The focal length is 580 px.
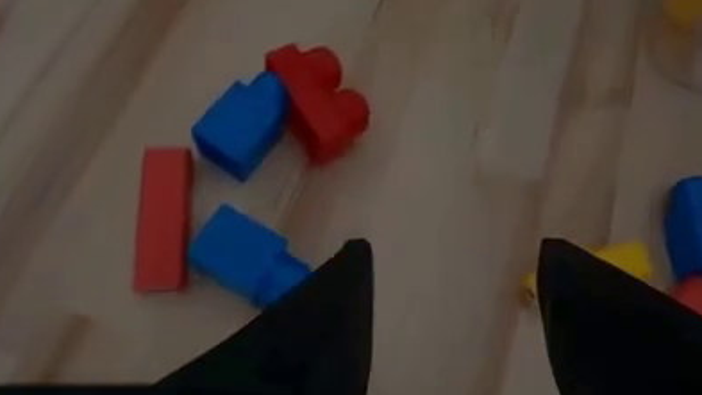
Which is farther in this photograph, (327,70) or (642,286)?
(327,70)

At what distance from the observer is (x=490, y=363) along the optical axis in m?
0.313

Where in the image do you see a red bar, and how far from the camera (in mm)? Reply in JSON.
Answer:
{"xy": [161, 215], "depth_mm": 310}

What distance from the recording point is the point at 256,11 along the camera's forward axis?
374mm

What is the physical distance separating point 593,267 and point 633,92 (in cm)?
34.3

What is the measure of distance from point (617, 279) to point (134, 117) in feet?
1.022

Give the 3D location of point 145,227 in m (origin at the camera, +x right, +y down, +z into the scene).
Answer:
(-0.104, 0.015, 0.307)

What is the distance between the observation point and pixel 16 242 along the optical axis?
314 mm

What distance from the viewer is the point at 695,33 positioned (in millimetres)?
403

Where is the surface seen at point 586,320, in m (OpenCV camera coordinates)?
(0.034, 0.018, 0.081)

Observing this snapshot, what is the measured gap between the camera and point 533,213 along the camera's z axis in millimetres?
344

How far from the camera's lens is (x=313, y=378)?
65 mm

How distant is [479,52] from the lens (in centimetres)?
37.9

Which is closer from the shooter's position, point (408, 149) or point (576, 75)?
point (408, 149)

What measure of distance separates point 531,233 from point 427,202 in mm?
65

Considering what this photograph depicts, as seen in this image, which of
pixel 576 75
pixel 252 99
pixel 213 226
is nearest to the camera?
pixel 213 226

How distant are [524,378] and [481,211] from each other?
0.315 ft

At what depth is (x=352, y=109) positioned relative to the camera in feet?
1.066
